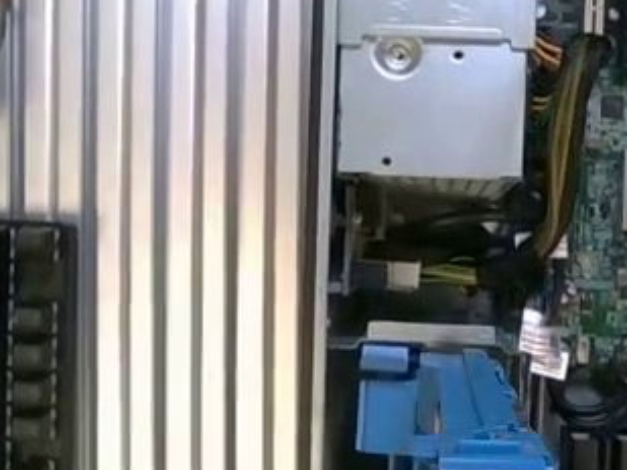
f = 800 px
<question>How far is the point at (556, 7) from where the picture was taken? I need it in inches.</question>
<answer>The point at (556, 7) sits about 15.9 inches away.</answer>
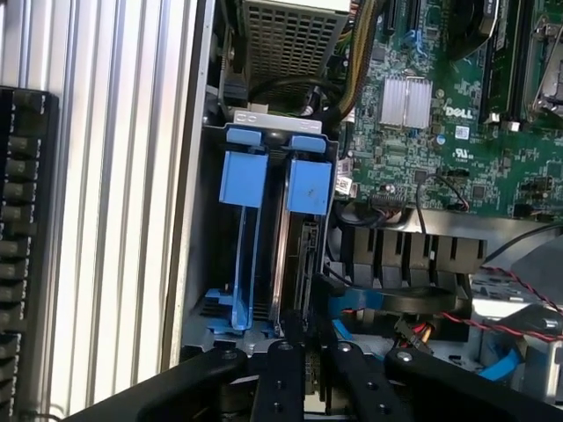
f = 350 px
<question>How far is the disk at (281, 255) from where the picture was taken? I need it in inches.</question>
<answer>The disk at (281, 255) sits about 7.3 inches away.</answer>
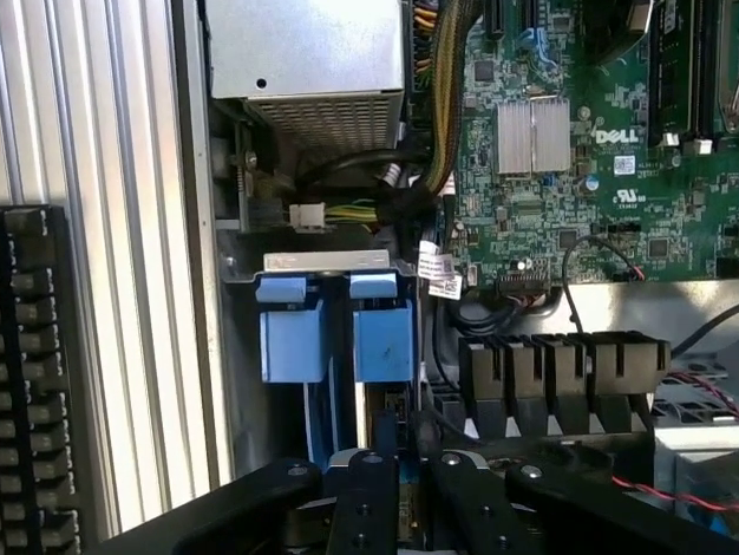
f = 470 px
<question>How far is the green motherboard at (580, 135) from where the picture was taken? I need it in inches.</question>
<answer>The green motherboard at (580, 135) sits about 11.5 inches away.</answer>
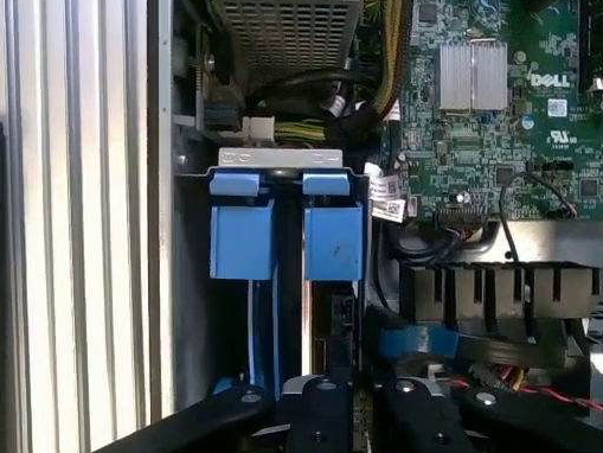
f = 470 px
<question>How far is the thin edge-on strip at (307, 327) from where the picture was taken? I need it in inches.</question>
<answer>The thin edge-on strip at (307, 327) sits about 7.0 inches away.</answer>
